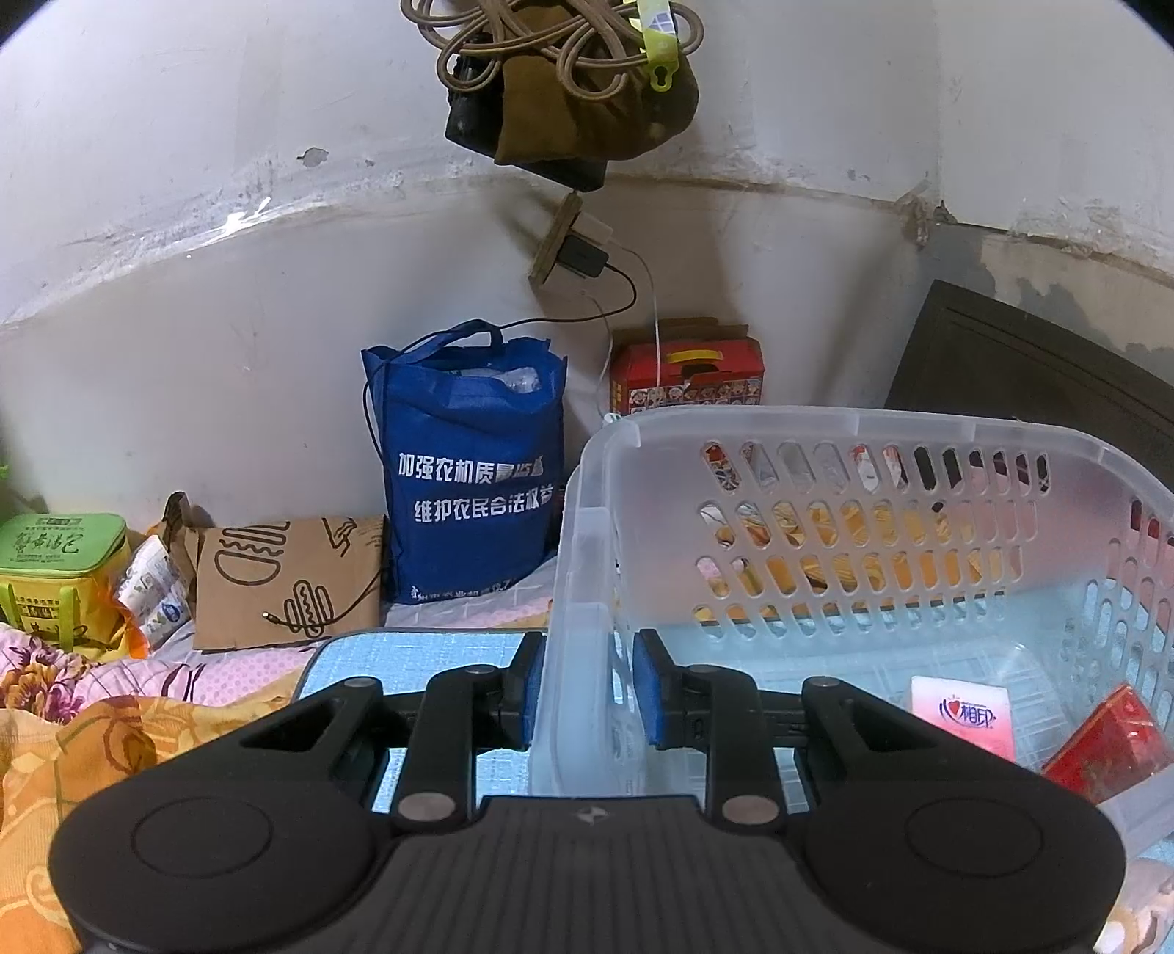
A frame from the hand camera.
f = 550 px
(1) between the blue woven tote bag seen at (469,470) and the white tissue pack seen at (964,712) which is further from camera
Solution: the blue woven tote bag
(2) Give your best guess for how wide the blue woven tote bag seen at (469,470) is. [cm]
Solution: 24.5 centimeters
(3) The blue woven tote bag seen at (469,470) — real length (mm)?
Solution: 378 millimeters
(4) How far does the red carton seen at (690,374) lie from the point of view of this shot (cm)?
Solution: 85.7 centimeters
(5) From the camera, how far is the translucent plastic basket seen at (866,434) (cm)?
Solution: 21.0 centimeters
